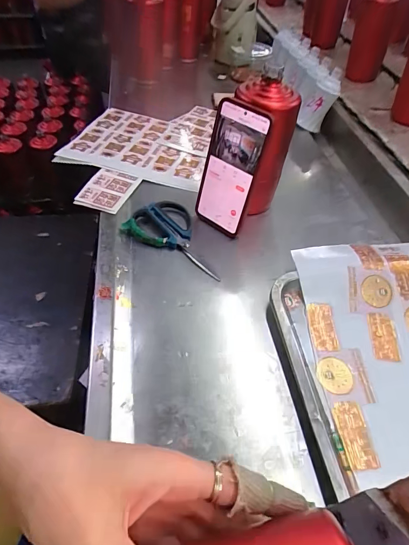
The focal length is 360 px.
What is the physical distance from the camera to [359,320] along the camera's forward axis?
420 mm

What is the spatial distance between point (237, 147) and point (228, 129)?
26 mm

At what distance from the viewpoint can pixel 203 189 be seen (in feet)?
1.683

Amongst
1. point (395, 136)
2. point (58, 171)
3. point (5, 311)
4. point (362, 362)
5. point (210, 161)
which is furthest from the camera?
point (58, 171)

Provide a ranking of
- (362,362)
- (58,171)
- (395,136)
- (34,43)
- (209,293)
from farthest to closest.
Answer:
1. (34,43)
2. (58,171)
3. (395,136)
4. (209,293)
5. (362,362)

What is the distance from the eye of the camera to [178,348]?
384mm

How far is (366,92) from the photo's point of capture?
0.913 metres

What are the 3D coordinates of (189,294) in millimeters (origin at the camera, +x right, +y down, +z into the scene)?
(-19, 28, 440)

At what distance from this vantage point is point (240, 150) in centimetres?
45.5

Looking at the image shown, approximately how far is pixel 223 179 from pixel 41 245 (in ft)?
2.412

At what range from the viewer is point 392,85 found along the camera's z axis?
91.1 cm

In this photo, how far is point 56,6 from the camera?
136.1cm

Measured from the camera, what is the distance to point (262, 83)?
45.1 centimetres

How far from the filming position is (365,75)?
0.939 meters

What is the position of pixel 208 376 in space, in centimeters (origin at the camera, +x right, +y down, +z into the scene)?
(0.4, 10.8, 36.7)

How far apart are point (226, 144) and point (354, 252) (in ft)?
0.727

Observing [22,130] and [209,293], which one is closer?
[209,293]

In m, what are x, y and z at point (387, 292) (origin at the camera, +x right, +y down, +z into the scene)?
(0.226, 0.024, 0.439)

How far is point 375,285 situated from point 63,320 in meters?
0.697

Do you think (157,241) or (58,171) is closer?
(157,241)

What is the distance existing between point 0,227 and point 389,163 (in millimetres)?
1040

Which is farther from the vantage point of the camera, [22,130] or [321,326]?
[22,130]

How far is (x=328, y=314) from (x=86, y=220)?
0.832 meters
